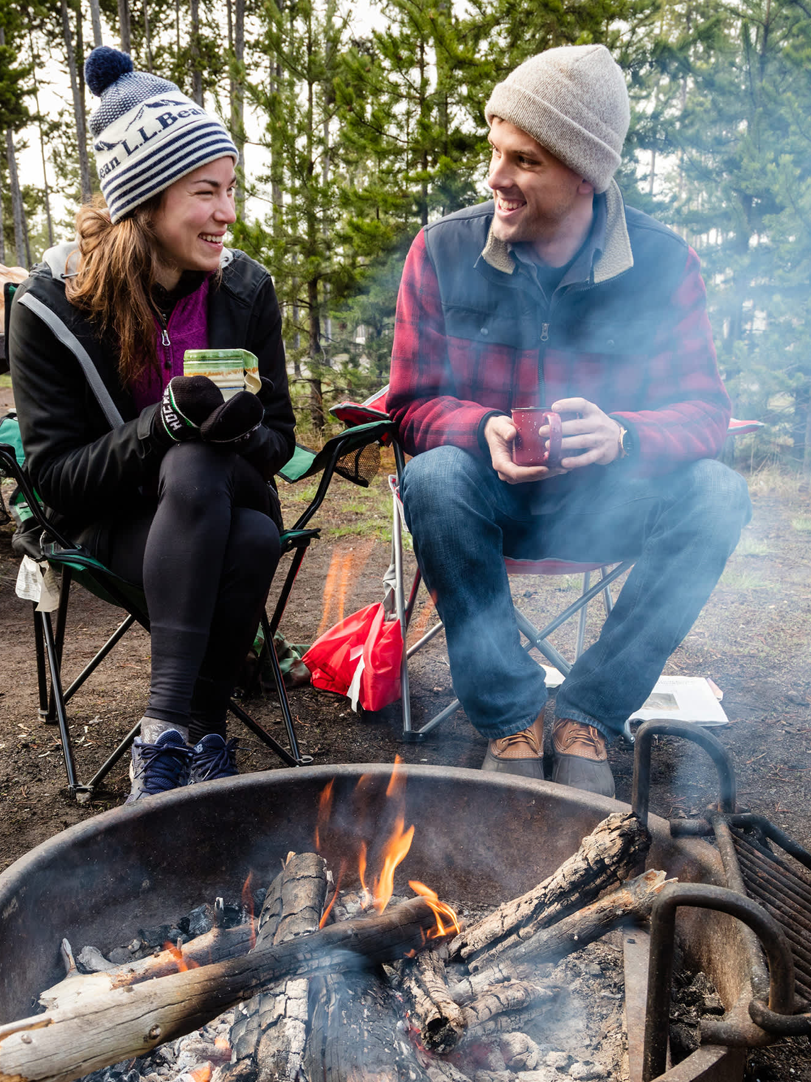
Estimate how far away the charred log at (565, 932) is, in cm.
176.3
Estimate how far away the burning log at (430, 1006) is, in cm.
173.0
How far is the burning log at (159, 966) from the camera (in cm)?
175.2
